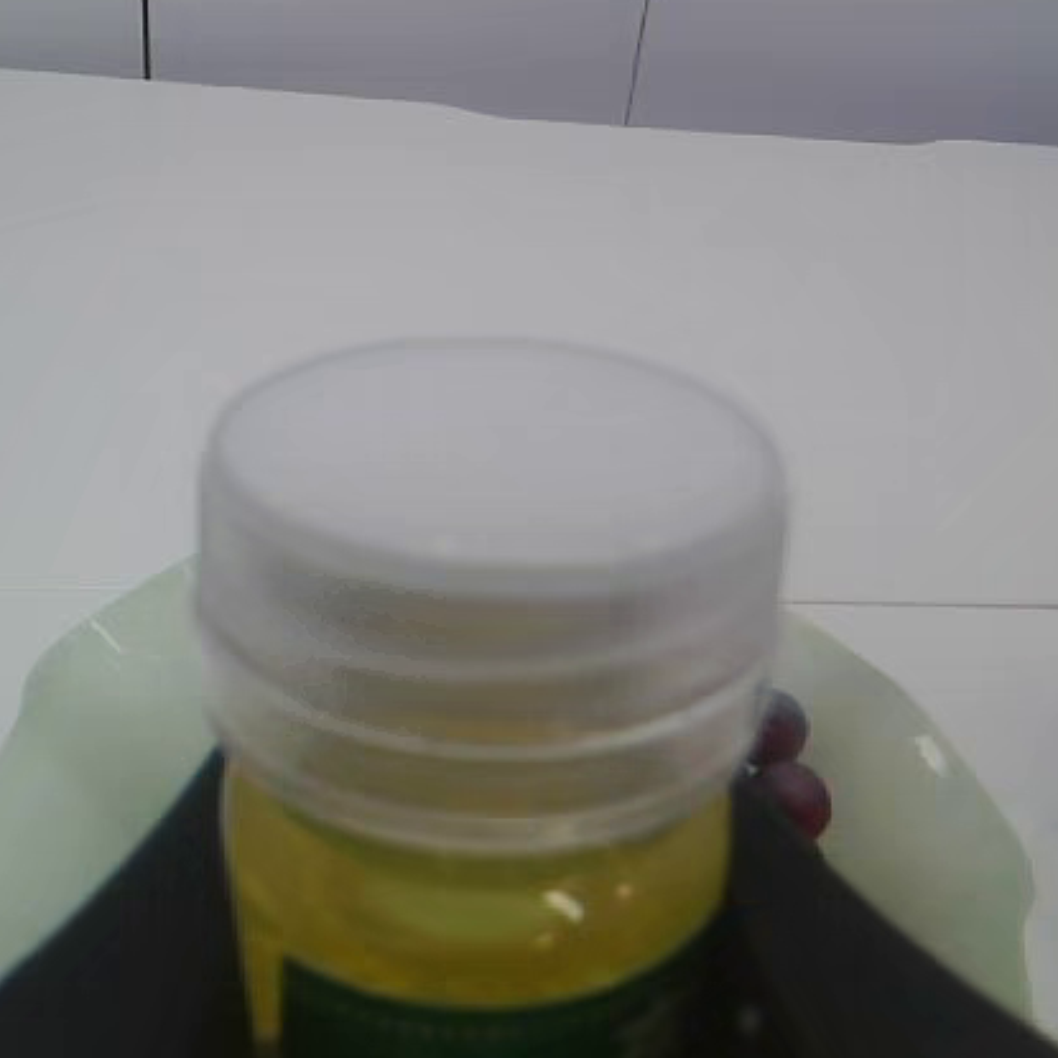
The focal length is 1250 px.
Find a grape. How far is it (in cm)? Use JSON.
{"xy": [789, 786], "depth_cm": 27.2}
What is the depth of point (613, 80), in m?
0.991
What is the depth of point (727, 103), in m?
1.009
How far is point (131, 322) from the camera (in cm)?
58.4
